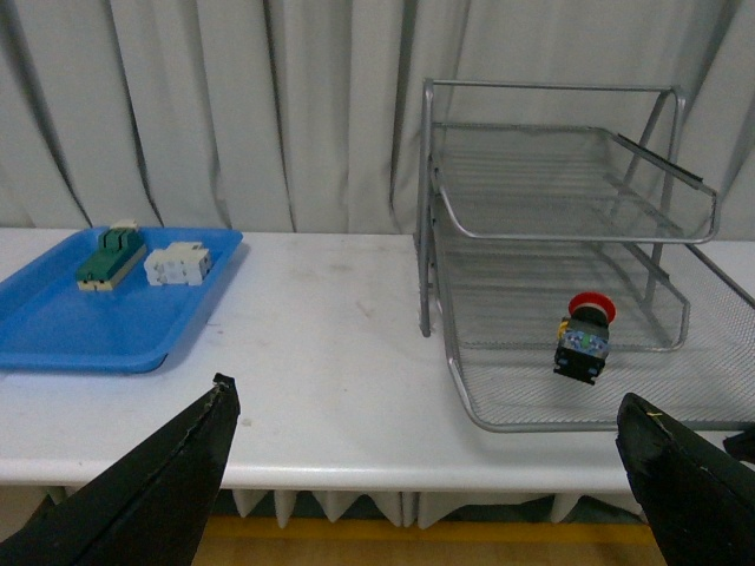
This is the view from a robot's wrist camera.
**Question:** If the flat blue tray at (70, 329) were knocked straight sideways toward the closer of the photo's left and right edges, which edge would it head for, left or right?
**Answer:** left

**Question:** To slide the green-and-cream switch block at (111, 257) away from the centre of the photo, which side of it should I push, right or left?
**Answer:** right

